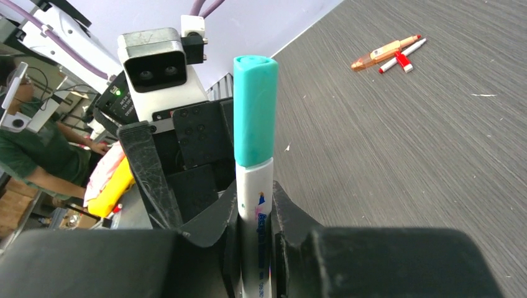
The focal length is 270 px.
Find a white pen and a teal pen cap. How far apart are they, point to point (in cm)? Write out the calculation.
White pen: pixel (416, 46), depth ≈ 42.9 cm
Teal pen cap: pixel (255, 76), depth ≈ 6.6 cm
Gap across the image ≈ 29.5 cm
Depth gap = 42.9 − 6.6 = 36.3 cm
Straight-line distance = √(gap across the image² + depth gap²) = √(29.5² + 36.3²) = 46.8 cm
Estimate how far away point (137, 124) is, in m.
0.19
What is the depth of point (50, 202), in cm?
366.5
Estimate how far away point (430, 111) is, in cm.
36.6
